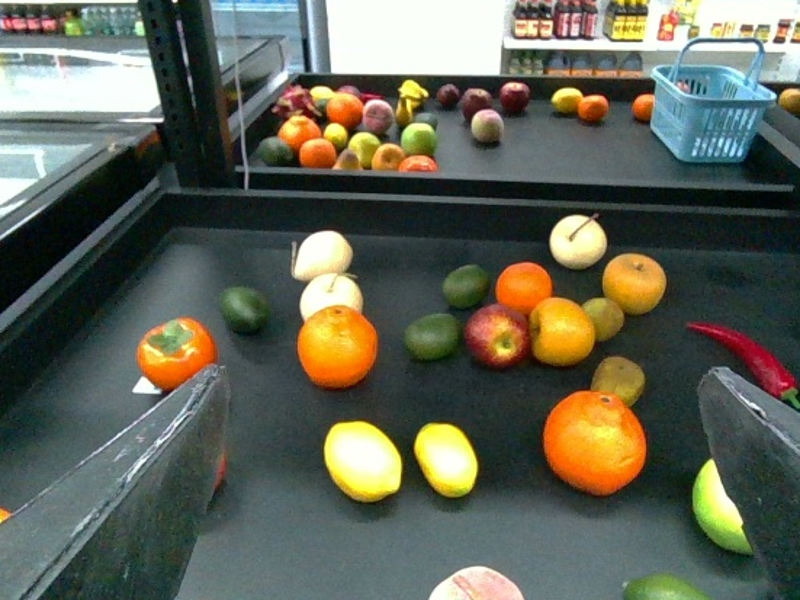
Is the slimmer lemon at (445, 458) wider than a width of 100 millimeters? Return a boolean. Answer: False
As the camera sees it, how much left or right, up or down, and forward or back does the slimmer lemon at (445, 458) need to travel to get to the blue basket at (710, 114)? Answer: Right by 712 millimeters / up by 560 millimeters / forward by 856 millimeters.
Is the blue basket at (710, 114) supposed to come closer to the camera or go farther from the camera to get to the plumper lemon at (365, 461)? Answer: Closer.
Would a person carrying the blue basket at (710, 114) over to the plumper lemon at (365, 461) have to move it toward the right or the left side of the photo? Answer: Left.
From the camera's view, to reach the slimmer lemon at (445, 458), which way must the larger orange at (594, 442) travel horizontally? Answer: Left.
As seen in the frame, should the blue basket at (710, 114) be carried up or down to reach the larger orange at (594, 442)? Answer: Down.
Starting from the plumper lemon at (365, 461), which way in the image do you go to reach the blue basket at (710, 114): up or down? Answer: Up.
